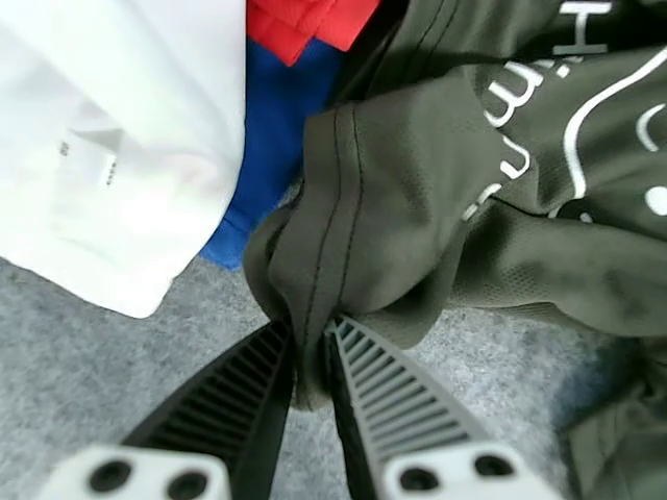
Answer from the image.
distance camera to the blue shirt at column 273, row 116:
0.151 metres.
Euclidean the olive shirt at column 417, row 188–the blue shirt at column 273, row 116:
0.055 metres.
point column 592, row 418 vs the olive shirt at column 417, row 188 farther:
Point column 592, row 418.
